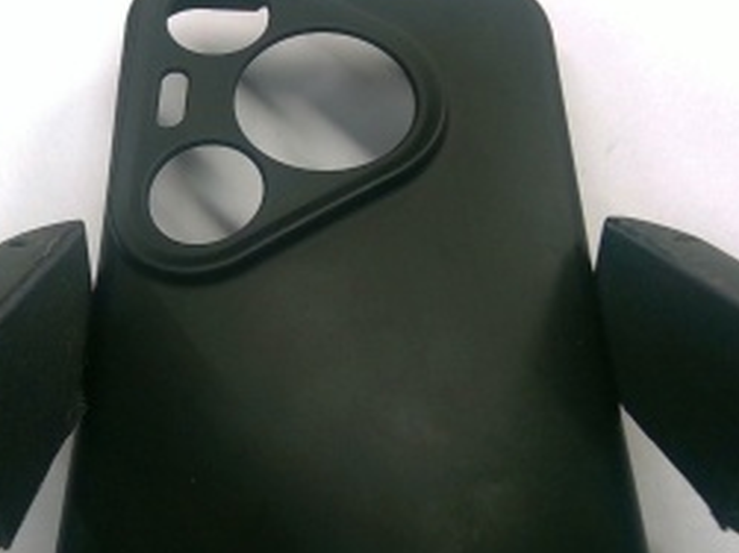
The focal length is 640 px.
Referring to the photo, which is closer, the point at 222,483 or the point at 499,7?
the point at 222,483

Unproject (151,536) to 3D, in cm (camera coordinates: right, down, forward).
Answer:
(-2.6, 3.1, 7.4)

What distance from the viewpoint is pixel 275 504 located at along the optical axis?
0.076m

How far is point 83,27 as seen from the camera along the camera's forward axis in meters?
0.133

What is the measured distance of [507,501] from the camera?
0.080 m

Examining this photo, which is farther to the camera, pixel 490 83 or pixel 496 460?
pixel 490 83

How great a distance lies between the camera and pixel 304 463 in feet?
0.256

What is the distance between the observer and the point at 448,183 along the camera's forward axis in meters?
0.095

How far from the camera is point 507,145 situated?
0.099m

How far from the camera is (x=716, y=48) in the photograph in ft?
0.475

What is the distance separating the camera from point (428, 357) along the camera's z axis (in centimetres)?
8.5

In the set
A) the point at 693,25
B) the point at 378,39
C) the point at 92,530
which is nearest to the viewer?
the point at 92,530

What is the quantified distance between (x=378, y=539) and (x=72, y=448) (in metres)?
0.040

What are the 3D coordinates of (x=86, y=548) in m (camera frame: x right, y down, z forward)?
(-0.034, 0.032, 0.073)

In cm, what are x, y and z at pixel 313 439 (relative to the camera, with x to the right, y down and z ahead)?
(-0.7, 2.0, 7.9)

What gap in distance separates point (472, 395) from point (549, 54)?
0.192 ft

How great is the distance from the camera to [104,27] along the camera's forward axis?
0.133 meters

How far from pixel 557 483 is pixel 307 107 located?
2.80 inches

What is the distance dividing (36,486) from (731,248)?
120 millimetres

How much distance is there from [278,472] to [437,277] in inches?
1.31

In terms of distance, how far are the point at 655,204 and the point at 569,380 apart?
0.181ft

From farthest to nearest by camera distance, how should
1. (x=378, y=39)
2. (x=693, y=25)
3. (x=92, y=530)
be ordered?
(x=693, y=25) → (x=378, y=39) → (x=92, y=530)

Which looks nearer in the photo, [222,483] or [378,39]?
[222,483]
